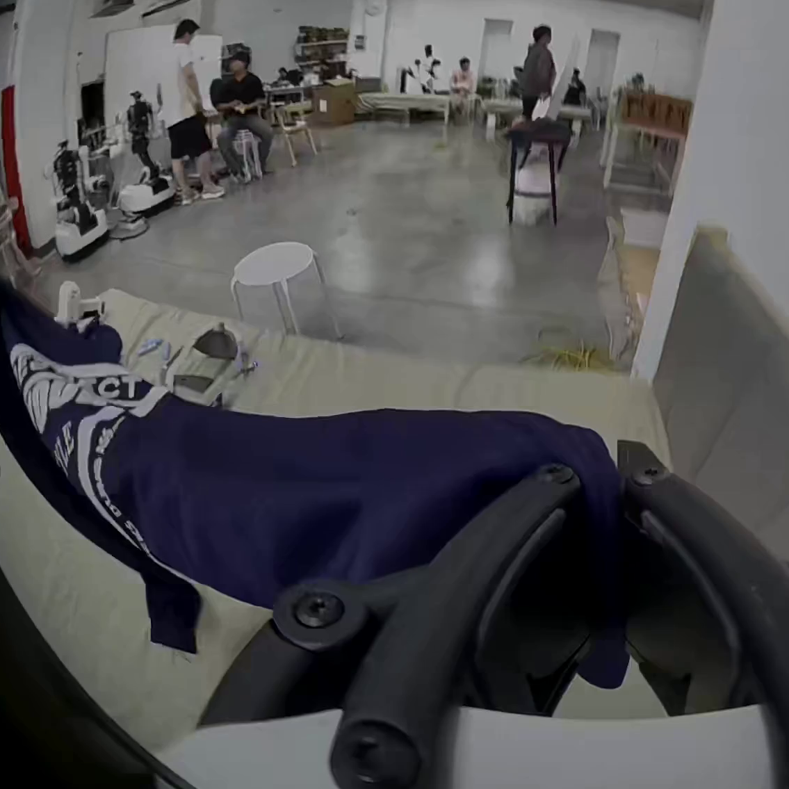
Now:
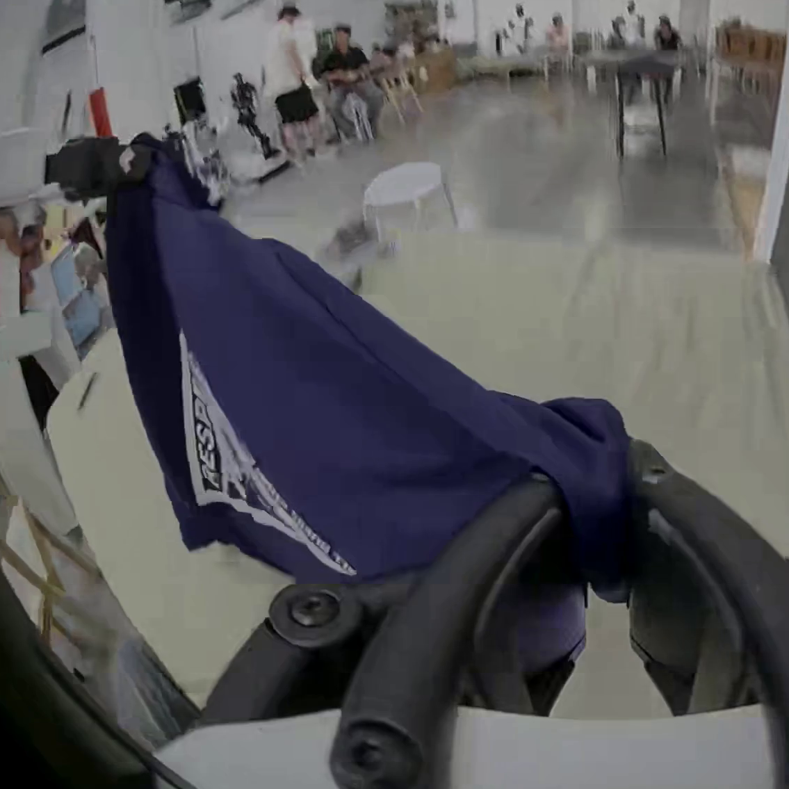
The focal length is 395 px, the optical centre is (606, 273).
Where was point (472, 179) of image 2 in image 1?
[356, 237]
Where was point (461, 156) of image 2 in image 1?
[348, 207]
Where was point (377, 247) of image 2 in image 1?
[237, 366]
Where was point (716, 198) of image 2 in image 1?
[605, 272]
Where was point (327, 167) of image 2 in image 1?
[212, 206]
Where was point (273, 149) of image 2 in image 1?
[162, 181]
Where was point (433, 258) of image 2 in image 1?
[295, 376]
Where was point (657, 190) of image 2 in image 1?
[545, 261]
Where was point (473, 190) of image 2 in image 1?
[355, 251]
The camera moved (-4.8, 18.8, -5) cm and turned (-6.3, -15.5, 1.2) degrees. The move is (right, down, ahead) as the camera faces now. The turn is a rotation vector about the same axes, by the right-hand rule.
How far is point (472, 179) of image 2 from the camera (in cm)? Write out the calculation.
Same point in image 1: (356, 237)
Lens distortion: too large to triangulate
Depth: about 271.5 cm
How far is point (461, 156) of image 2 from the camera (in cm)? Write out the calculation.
Same point in image 1: (348, 207)
Lens distortion: too large to triangulate
Depth: about 315.8 cm
